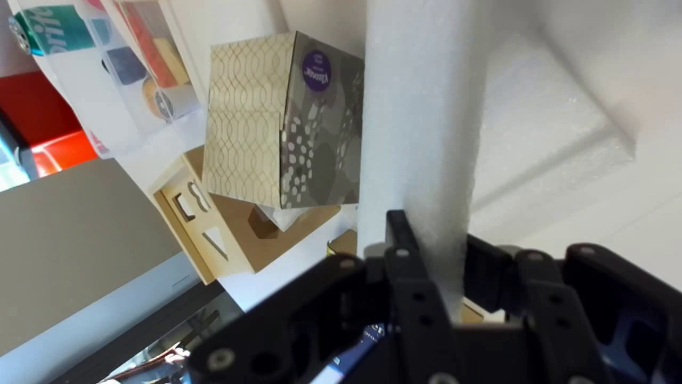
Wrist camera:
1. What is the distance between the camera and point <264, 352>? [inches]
It's roughly 3.4 inches from the lens.
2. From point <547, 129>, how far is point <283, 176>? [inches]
It comes to 7.8 inches.
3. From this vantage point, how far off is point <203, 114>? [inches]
I'd estimate 22.9 inches.
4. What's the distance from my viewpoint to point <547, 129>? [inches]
Depth: 11.3 inches.
